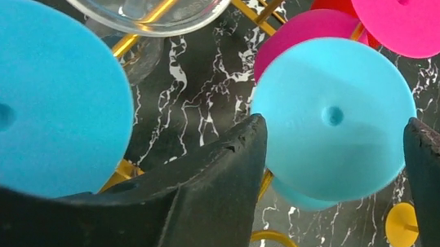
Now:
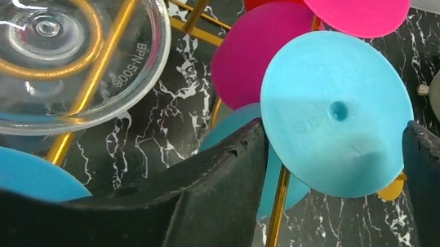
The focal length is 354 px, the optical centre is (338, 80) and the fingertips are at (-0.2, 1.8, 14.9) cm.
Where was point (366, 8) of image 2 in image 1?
[409, 28]
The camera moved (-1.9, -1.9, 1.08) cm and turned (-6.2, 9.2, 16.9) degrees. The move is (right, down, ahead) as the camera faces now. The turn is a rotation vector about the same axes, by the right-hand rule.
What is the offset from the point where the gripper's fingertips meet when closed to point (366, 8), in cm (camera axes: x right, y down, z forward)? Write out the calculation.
In image 1: (409, 28)
Lens distortion: small
Without the rotation = (409, 28) rotated by (6.2, -9.2, -16.9) degrees = (329, -21)
Shift in x = 329 - 366 = -37 px
Pixels from centre = 329 - 338 = -9 px
Depth = (focal length × move right - pixels from centre × move ahead) / shift = (354 × (-1.9) - (-9) × 1.08) / (-37) = (-672.6 - (-9.72)) / (-37) = -662.88 / (-37) = 17.9 cm
Right of the camera = (x - centre x) × depth / focal length = (366 - 338) × 17.9 / 354 = 1.4 cm
Down from the camera = (y - centre y) × depth / focal length = (8 - 80) × 17.9 / 354 = -3.6 cm
From the fingertips = (right, down, depth) - fingertips = (1.4, -3.6, 17.9) - (-0.2, 1.8, 14.9) = (1.6, -5.4, 3.0) cm
Between the fingers? no
